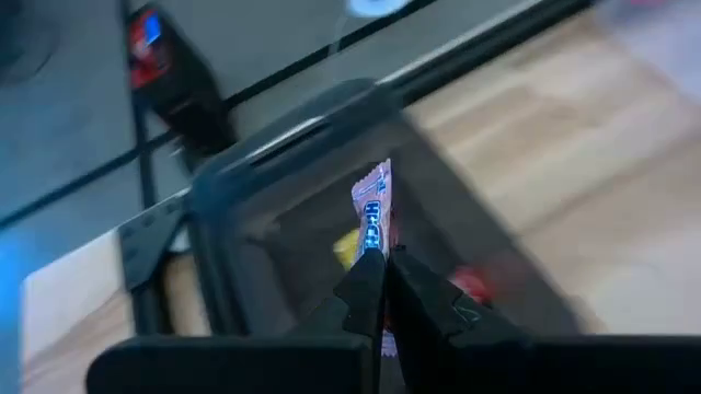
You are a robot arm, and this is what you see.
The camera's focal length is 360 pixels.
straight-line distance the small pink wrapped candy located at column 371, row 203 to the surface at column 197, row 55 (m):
1.7
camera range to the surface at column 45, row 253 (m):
1.4
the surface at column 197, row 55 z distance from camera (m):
1.5
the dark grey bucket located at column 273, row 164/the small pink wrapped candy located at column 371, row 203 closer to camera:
small pink wrapped candy
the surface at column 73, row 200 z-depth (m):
1.5
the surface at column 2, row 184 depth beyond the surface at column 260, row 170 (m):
1.4
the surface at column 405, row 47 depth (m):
1.5
